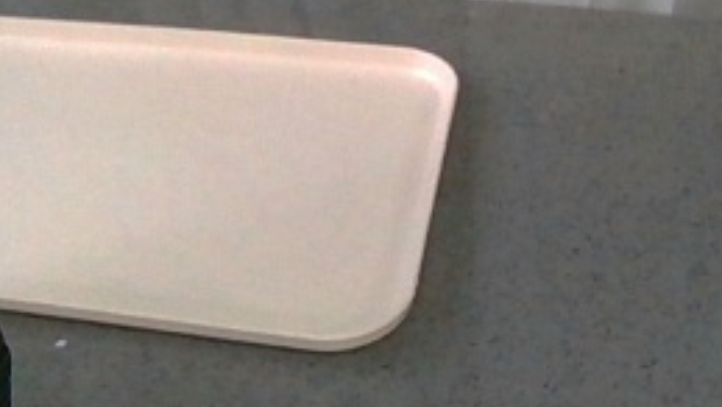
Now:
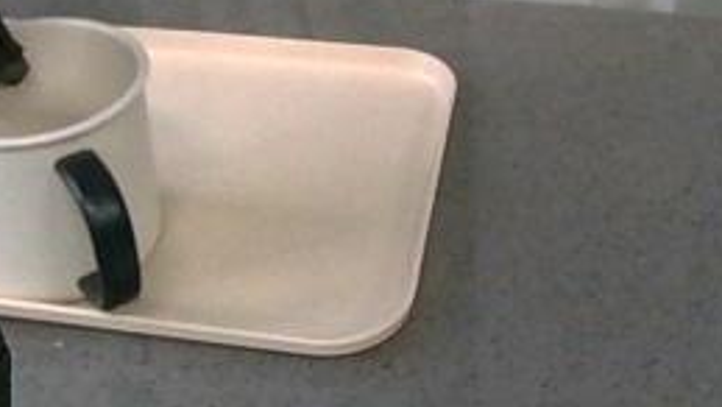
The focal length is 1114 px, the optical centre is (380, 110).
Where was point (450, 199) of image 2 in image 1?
[449, 200]
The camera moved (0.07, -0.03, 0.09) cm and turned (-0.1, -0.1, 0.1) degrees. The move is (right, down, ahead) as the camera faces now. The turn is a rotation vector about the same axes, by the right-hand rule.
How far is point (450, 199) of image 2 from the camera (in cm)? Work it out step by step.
Same point in image 1: (449, 200)
Lens distortion: small
Without the rotation = (449, 200) rotated by (0.1, 0.1, -0.1) degrees = (451, 198)
Shift in x = 451 - 450 = 1 px, too small to triangulate
Depth ≈ 51.7 cm
